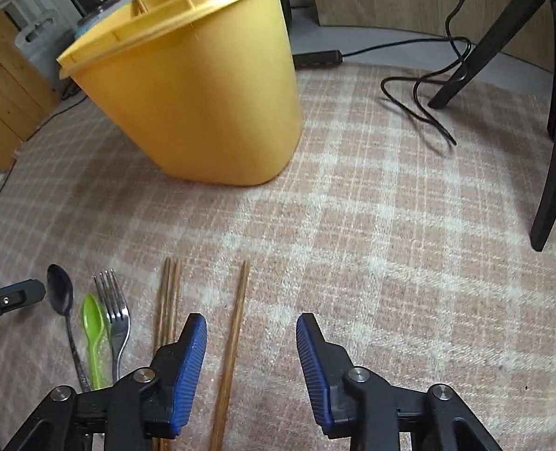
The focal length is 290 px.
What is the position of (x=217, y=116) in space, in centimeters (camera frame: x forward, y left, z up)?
(14.7, 3.2, 6.0)

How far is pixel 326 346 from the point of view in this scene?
9.0cm

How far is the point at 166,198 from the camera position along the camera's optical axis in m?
0.227

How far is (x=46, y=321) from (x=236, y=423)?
0.677ft

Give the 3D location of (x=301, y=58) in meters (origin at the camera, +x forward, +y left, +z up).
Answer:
(0.268, -0.028, 0.178)

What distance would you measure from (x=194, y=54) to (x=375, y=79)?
206 millimetres

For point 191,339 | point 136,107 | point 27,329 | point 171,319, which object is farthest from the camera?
point 27,329

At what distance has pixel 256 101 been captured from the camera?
0.149m

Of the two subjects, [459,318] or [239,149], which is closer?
[459,318]

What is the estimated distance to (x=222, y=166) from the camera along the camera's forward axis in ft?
0.629

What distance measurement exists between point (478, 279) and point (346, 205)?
99 mm

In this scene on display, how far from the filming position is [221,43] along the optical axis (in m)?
0.109

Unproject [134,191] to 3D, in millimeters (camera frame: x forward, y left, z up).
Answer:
(242, 132, 33)

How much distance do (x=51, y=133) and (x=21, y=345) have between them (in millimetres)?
418

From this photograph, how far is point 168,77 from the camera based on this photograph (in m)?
0.120

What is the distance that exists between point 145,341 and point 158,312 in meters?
0.023

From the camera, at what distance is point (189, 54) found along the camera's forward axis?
0.356 feet

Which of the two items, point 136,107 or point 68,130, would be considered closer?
point 136,107

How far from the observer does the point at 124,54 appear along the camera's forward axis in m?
0.104

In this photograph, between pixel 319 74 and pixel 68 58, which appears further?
pixel 319 74

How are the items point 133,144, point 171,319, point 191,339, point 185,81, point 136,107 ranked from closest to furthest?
1. point 191,339
2. point 185,81
3. point 136,107
4. point 171,319
5. point 133,144

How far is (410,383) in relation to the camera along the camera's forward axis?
0.405 feet

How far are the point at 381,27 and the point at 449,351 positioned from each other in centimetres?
40.0
